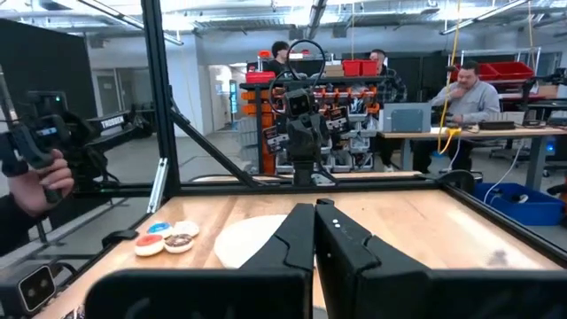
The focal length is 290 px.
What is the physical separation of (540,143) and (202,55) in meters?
4.68

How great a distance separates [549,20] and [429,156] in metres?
4.07

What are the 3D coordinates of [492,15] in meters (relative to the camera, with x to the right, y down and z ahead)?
(3.243, -2.281, 4.473)

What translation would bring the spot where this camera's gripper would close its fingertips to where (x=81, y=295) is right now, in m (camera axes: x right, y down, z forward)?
(-0.291, 0.167, 0.283)

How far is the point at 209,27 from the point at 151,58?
4680 millimetres

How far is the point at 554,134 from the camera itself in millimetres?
2177

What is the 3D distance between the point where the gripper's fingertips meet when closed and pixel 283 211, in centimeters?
56.1

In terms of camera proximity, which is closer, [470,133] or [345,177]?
[345,177]

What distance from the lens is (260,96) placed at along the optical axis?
8.701 ft

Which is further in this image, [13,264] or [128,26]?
[128,26]

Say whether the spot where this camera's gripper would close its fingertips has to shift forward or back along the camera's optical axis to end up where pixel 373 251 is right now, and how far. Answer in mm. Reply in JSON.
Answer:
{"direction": "back", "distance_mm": 45}

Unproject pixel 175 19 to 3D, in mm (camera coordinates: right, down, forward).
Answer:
(-1810, -2335, 4735)

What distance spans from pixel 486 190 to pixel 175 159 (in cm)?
267.5

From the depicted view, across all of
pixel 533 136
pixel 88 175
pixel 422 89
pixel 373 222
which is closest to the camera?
pixel 373 222

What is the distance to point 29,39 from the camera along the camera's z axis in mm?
2082

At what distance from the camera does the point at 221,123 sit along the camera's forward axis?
501.0cm

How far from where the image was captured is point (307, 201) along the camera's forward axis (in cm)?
71.0

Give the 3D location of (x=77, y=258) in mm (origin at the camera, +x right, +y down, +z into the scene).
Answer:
(-1427, 668, 1959)

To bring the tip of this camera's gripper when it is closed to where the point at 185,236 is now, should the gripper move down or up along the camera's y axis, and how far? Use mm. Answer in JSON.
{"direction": "down", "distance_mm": 119}

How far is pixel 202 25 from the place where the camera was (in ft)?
15.72

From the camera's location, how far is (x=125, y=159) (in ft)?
11.71

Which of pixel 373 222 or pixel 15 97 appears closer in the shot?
pixel 373 222

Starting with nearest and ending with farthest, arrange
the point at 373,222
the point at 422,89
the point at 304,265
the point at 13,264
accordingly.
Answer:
the point at 304,265, the point at 373,222, the point at 13,264, the point at 422,89

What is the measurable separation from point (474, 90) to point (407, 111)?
665mm

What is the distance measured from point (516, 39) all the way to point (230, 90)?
4720 millimetres

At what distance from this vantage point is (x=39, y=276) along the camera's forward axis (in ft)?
1.21

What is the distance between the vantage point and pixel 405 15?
4.28 meters
